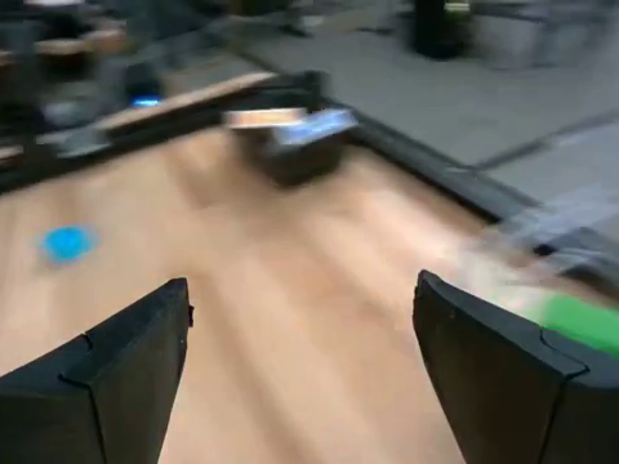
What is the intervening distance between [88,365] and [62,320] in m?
0.319

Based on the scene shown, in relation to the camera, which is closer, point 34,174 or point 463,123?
point 34,174

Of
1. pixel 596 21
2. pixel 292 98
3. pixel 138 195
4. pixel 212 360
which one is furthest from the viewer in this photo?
pixel 596 21

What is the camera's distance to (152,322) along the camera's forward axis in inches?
3.02

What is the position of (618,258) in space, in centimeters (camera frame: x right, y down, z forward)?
(21.8, 1.9, 31.8)

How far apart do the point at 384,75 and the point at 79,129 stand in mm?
2847

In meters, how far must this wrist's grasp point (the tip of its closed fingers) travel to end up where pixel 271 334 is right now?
0.201

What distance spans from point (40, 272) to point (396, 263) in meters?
0.328

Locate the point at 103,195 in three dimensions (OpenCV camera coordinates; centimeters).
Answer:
(-24.7, -4.4, 48.2)

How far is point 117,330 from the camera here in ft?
0.237

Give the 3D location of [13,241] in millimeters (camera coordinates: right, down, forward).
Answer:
(-319, 11, 421)

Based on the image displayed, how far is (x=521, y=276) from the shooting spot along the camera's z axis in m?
0.327

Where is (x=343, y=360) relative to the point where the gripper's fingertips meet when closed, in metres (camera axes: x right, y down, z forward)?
(0.022, 0.067, 0.172)

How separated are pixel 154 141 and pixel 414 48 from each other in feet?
10.590

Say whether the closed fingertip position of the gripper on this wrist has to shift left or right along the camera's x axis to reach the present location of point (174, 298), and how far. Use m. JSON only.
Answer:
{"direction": "left", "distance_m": 0.029}

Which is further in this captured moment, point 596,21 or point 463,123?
point 596,21

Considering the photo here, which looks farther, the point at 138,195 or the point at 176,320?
the point at 138,195

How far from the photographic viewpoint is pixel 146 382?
0.074 meters

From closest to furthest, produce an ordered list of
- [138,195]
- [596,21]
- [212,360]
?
[212,360], [138,195], [596,21]

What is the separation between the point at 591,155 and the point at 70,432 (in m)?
2.430

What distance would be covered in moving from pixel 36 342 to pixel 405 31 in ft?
12.346

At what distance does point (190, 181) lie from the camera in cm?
48.5

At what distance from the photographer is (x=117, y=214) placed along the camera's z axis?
0.445 meters

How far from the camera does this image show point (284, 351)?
28.9 centimetres

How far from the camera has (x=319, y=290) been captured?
0.331 meters

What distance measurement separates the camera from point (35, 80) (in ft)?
1.025

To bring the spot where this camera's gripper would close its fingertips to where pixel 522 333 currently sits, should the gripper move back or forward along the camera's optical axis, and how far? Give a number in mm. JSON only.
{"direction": "back", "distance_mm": 33}
